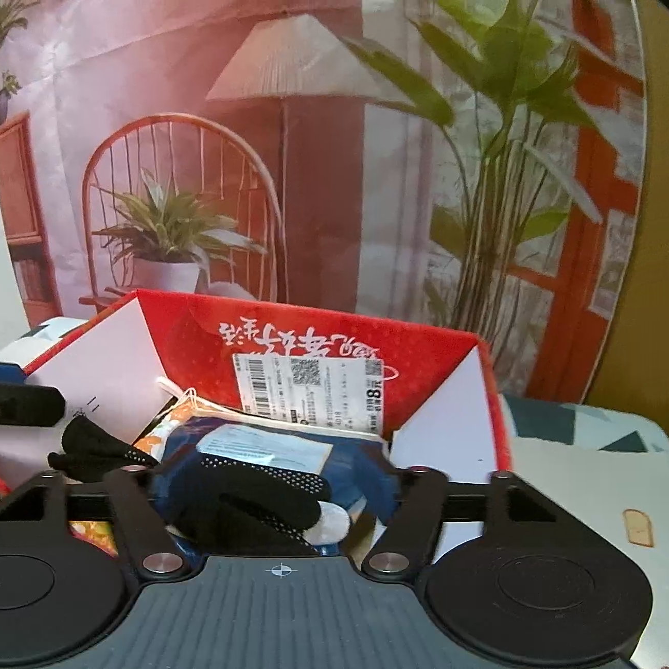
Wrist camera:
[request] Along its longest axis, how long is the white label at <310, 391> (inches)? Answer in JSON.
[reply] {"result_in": 5.5}
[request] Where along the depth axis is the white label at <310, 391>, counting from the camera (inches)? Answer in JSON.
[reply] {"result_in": 13.8}
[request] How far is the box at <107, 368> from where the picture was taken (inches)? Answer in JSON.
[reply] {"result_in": 13.1}
